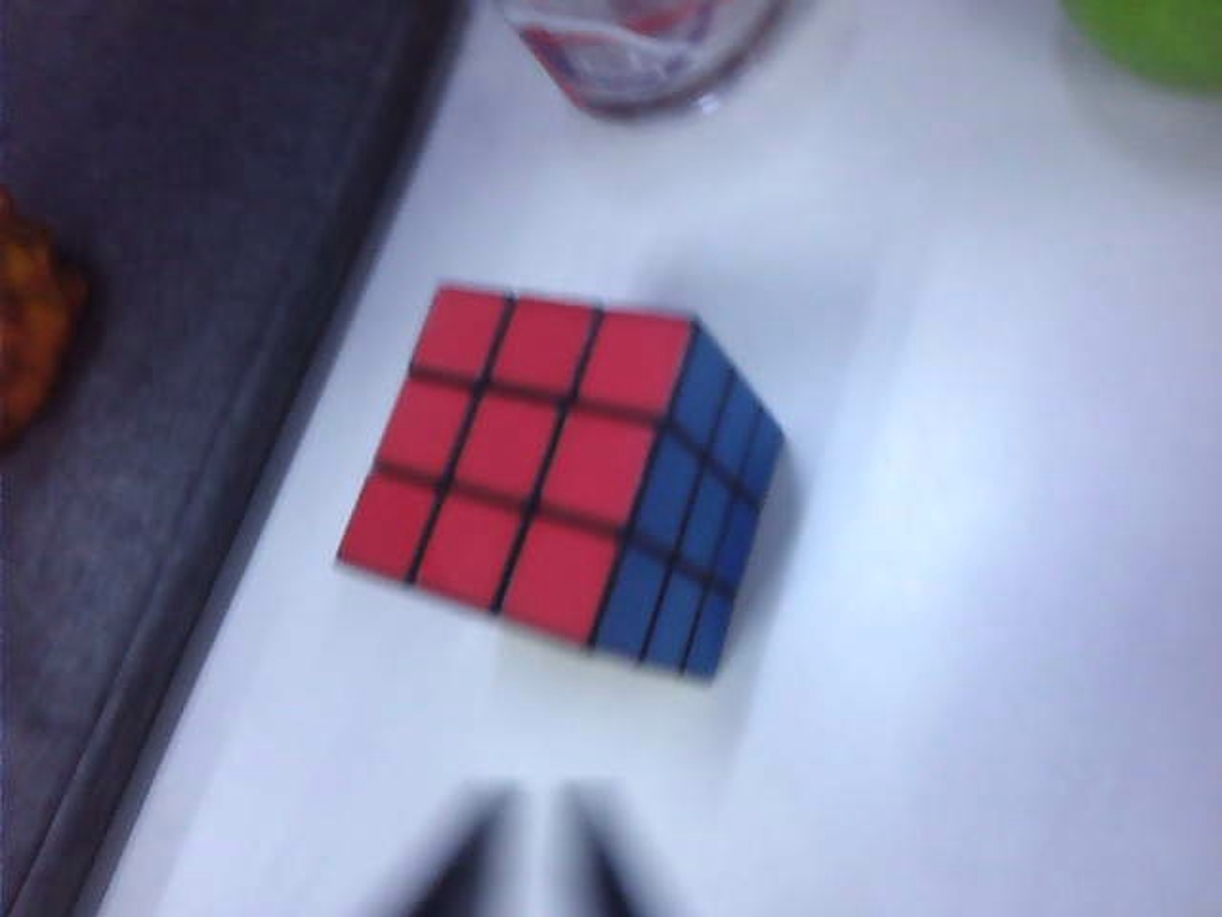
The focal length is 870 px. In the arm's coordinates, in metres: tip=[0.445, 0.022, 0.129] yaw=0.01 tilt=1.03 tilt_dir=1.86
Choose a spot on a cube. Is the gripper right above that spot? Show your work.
Cube: pixel (575, 459)
Spot straight below the gripper: (767, 820)
Error right in the image: about -0.012 m
Error up in the image: about 0.053 m
Image right, in the arm's axes = (cos(yaw), sin(yaw)) = (cos(0.01), sin(0.01)) = (1.000, 0.010)
Image up, in the arm's axes = (-sin(yaw), cos(yaw)) = (-0.010, 1.000)
Move = error right * image right + error up * image up = -0.012 * (1.000, 0.010) + 0.053 * (-0.010, 1.000) = (-0.013, 0.053) m
Target = tip + move = (0.445, 0.022) + (-0.013, 0.053) = (0.432, 0.075) m
Distance to move = sqrt((-0.013)^2 + 0.053^2) = 0.055 m
Lined up (within 0.02 m)? 0.055 >= 0.02, so no
